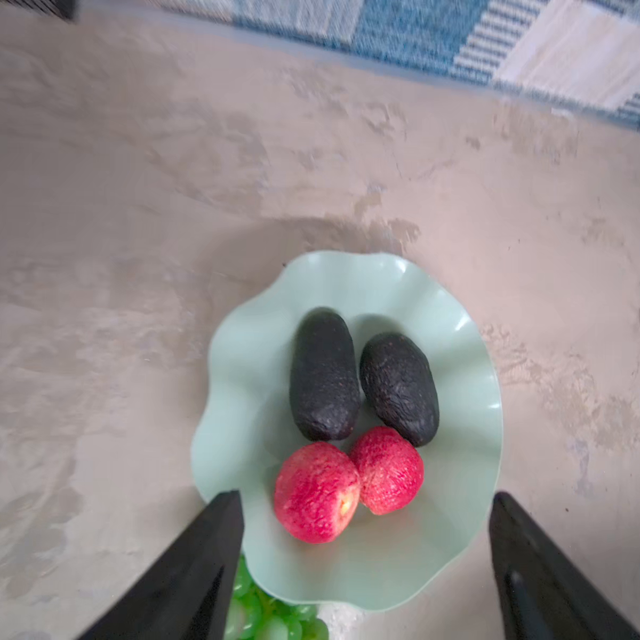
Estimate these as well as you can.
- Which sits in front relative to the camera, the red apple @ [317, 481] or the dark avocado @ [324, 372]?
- The red apple.
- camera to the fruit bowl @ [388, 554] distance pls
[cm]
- 24.8 cm.
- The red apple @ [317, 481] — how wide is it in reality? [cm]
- 5.3 cm.
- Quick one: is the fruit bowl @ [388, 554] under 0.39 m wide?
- Yes.
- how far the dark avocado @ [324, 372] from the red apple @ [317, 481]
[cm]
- 7.0 cm.
